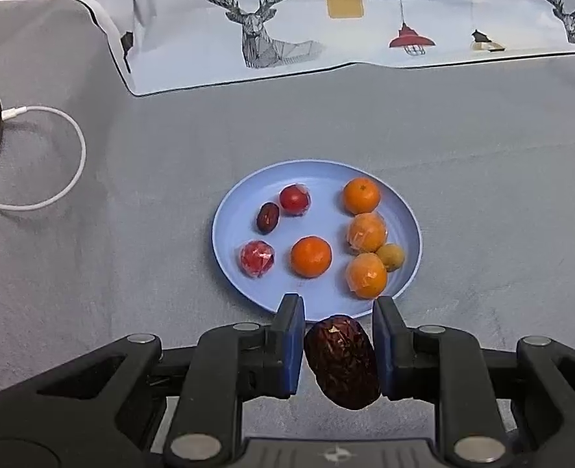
Locate a blue plate and estimate the distance from the camera (cm). Don't guess: give "absent" if it isn't shown.
x=232, y=237, 46 cm
Depth estimate for point x=397, y=383, please. Report lengths in cm. Roughly is fine. Tell me briefly.
Point x=397, y=383 sits 10 cm from the camera.
Give the pixel coordinates of the grey bedspread. Don't guess: give "absent" if it isn't shown.
x=550, y=159
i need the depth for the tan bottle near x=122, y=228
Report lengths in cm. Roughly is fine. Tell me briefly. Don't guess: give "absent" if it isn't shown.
absent
